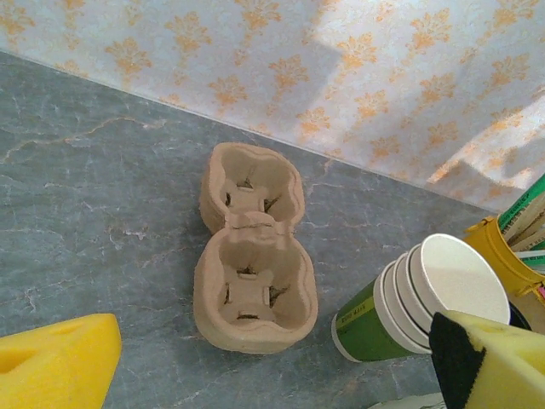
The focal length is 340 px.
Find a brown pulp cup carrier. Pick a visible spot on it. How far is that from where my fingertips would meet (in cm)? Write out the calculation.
Where the fingertips would meet: at (272, 329), depth ≈ 9.4 cm
Brown pulp cup carrier: at (254, 293), depth ≈ 32.9 cm
Ahead = object depth − fingertip depth = 32.9 − 9.4 = 23.5 cm
Right of the fingertips ≈ -1.5 cm
Down from the fingertips ≈ 5.2 cm
Total distance = √(ahead² + right² + down²) = √(23.5² + (-1.5)² + 5.2²) = 24.1 cm
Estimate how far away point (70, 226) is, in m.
0.333
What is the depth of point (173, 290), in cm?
33.7
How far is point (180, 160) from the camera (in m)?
0.435
